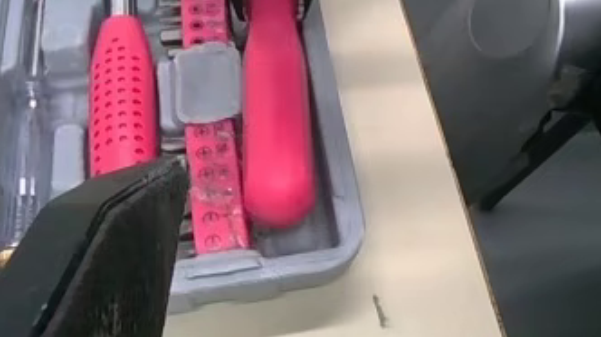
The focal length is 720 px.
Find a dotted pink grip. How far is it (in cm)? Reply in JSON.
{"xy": [125, 131], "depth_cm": 22.4}
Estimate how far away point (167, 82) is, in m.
0.242
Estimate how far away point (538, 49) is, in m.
0.372
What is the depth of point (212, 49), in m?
0.245
